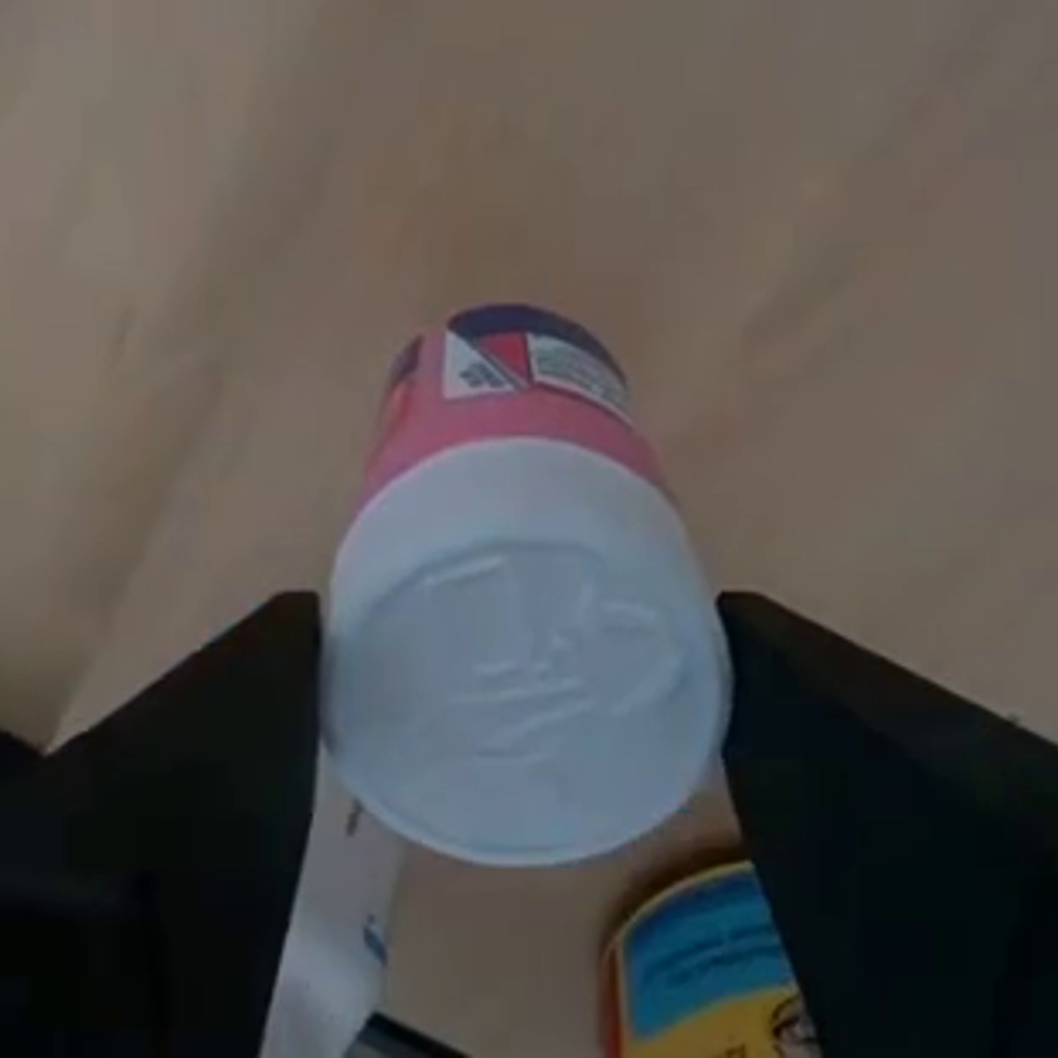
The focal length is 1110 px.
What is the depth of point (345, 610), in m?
0.095
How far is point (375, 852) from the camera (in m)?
0.183
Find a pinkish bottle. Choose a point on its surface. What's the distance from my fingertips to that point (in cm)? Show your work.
Where the fingertips would meet: pixel (528, 649), depth: about 11.0 cm
Pinkish bottle: pixel (522, 651), depth: about 9.4 cm
Ahead = object depth - fingertip depth = 9.4 - 11.0 = -1.6 cm
Right of the fingertips: about -0.2 cm
Down from the fingertips: about -0.2 cm
Distance = sqrt(ahead^2 + right^2 + down^2) = sqrt((-1.6)^2 + (-0.2)^2 + (-0.2)^2) = 1.6 cm
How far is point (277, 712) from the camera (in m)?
0.082
